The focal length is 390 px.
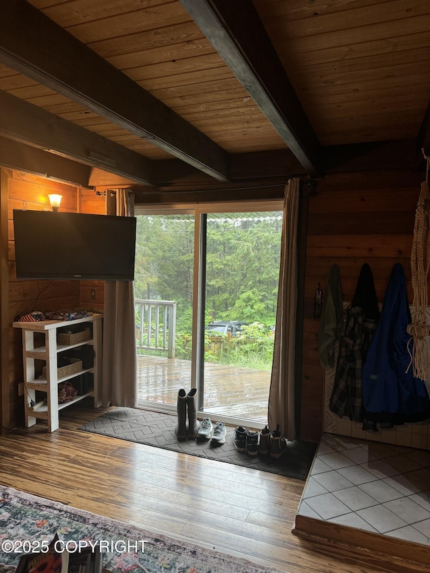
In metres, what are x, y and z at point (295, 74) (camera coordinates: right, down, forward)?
(0.37, -0.97, 1.78)

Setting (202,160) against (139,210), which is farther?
(139,210)

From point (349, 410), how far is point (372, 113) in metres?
2.09

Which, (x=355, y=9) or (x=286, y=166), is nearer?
(x=355, y=9)

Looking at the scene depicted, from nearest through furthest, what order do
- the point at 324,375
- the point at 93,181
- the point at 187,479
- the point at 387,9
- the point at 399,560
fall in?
the point at 387,9 < the point at 399,560 < the point at 187,479 < the point at 324,375 < the point at 93,181

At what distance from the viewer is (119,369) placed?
365 centimetres

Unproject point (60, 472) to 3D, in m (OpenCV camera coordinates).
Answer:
(-1.06, 1.27, 2.64)

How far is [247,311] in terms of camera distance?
3.44 meters

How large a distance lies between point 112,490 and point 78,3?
253 centimetres

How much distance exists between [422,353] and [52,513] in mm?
2402

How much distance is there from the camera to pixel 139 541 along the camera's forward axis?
6.56 feet

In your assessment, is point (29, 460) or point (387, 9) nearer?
point (387, 9)

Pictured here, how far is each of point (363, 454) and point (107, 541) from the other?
179 cm

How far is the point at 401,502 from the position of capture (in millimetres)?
2227

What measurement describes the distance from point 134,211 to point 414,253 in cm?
241

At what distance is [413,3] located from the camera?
1269mm

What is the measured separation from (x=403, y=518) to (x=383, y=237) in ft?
5.95

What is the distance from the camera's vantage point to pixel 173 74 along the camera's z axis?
181 centimetres

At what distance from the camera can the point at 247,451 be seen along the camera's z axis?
294cm

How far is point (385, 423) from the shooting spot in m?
2.87

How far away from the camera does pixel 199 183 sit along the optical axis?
3.40m

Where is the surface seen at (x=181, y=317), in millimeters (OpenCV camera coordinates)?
(-314, 292, 3664)

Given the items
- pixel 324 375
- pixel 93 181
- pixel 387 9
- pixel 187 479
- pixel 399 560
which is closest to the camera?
pixel 387 9
